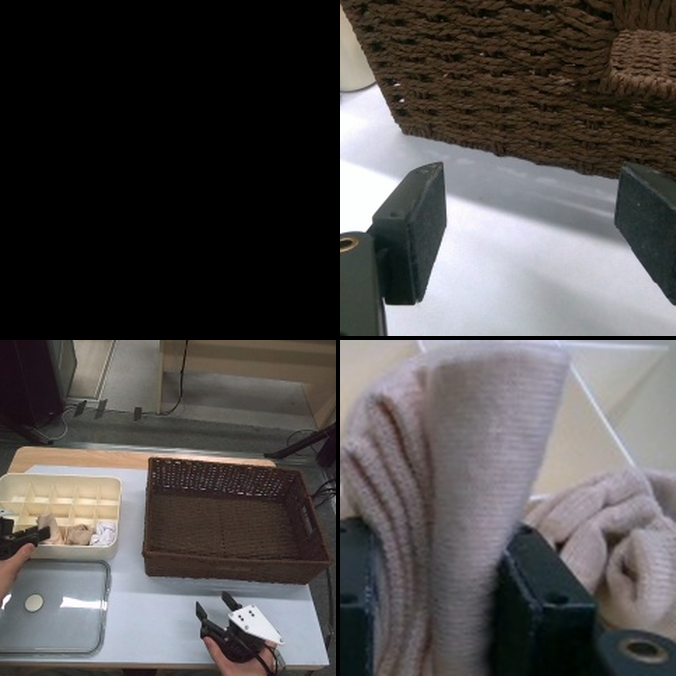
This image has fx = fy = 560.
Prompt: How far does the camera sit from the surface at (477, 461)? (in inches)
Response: roughly 3.5 inches

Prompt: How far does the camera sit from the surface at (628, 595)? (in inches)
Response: roughly 5.5 inches

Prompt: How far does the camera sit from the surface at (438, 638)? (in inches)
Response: roughly 3.7 inches

